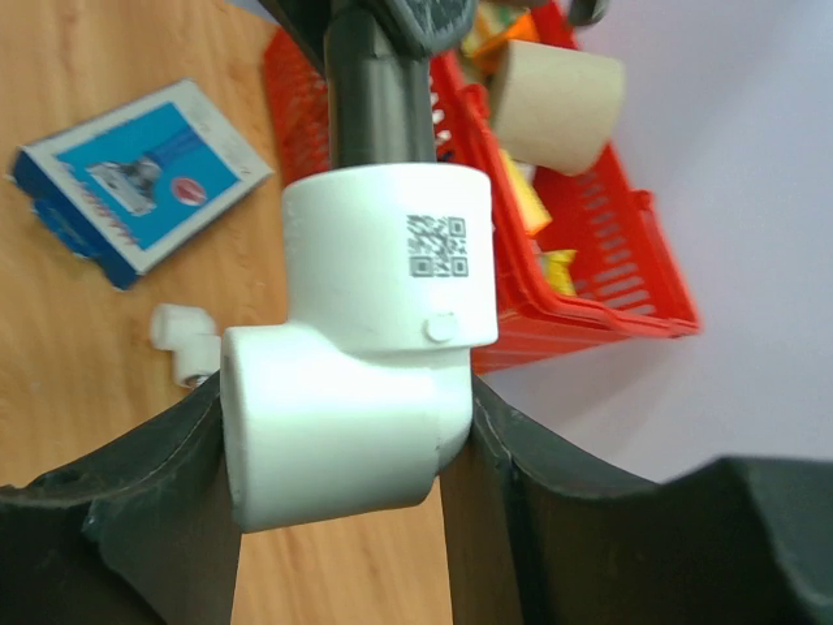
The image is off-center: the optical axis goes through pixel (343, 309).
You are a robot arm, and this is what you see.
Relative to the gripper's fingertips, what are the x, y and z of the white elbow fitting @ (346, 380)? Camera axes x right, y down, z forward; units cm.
(0.7, -0.5, -5.1)

